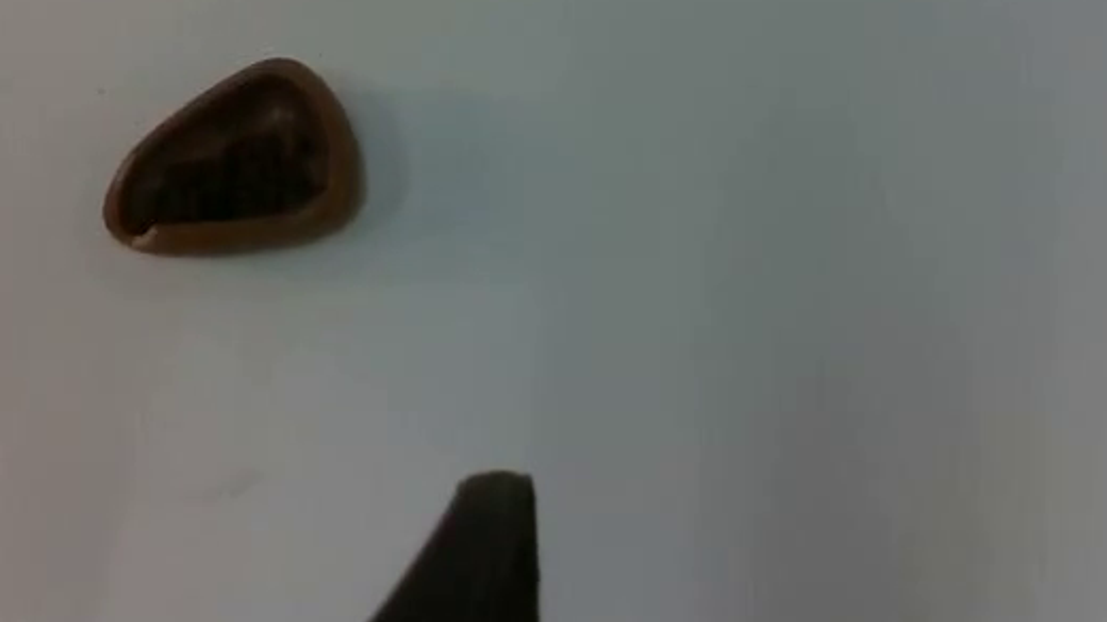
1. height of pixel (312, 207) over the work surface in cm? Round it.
3 cm
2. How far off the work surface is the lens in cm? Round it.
44 cm
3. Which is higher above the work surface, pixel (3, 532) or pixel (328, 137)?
Pixel (328, 137)
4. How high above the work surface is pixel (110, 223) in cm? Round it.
2 cm
